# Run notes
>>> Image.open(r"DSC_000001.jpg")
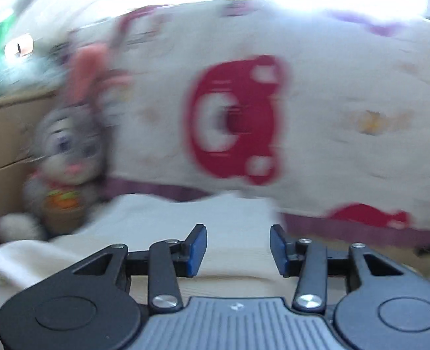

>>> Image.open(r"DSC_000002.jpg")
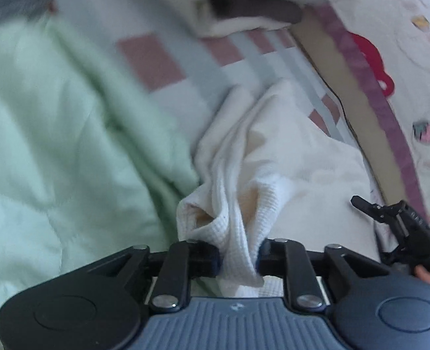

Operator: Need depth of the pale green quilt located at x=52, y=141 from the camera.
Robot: The depth is 4.9 in.
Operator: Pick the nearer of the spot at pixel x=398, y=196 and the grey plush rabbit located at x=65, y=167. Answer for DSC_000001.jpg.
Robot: Pretty sure it's the spot at pixel x=398, y=196.
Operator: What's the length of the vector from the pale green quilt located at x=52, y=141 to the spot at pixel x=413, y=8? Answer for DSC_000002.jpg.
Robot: Roughly 27.6 in in a straight line.
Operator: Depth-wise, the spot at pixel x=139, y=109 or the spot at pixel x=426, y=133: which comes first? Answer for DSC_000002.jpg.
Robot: The spot at pixel x=139, y=109, it seems.
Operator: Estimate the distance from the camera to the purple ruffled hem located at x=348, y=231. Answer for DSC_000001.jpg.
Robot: Close to 16.5 in.
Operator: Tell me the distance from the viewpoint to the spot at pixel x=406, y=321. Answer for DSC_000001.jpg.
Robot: 1.6 in.
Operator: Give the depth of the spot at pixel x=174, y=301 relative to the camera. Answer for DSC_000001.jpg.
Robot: I'd estimate 2.4 in.
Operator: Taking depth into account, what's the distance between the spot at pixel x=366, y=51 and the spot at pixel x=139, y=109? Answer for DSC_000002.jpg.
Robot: Close to 22.5 in.
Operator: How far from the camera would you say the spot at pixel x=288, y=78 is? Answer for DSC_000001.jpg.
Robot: Maybe 15.8 in.
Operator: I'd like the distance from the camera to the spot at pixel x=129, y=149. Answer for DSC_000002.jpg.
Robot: Depth: 6.1 in.
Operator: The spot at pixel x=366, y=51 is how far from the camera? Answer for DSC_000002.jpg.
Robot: It's about 17.9 in away.
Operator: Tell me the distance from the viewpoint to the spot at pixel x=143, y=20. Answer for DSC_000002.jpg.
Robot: Maybe 8.8 in.
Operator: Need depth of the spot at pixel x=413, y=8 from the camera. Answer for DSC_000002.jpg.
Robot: It's 12.8 in away.
